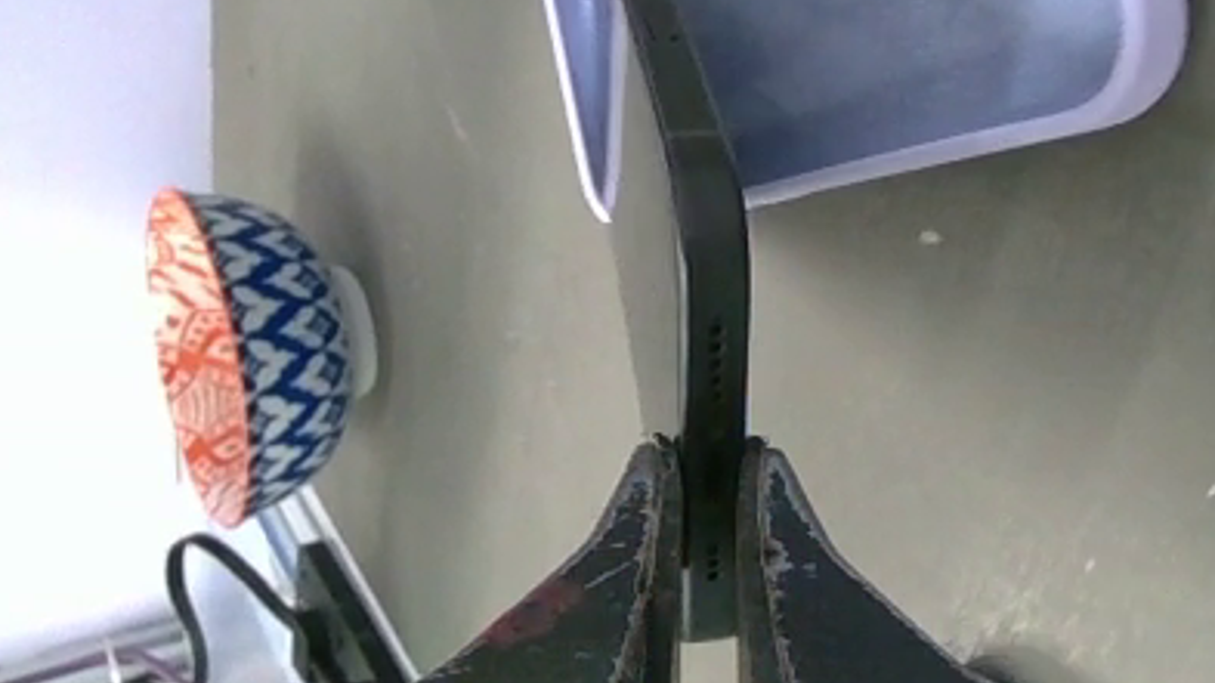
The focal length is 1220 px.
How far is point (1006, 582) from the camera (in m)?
0.209
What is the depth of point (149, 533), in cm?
74.1
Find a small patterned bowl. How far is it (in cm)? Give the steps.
Pixel: (261, 326)
Edge pixels: (247, 201), (284, 495)
Span in pixels = sqrt((284 - 247)^2 + (495 - 201)^2) = 296 px
Real span: about 9.8 cm
Depth = focal length * real span / span in pixels = 1220 * 9.8 / 296 = 40.4 cm
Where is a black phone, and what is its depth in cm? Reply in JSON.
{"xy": [678, 196], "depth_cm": 12.6}
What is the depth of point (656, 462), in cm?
13.4
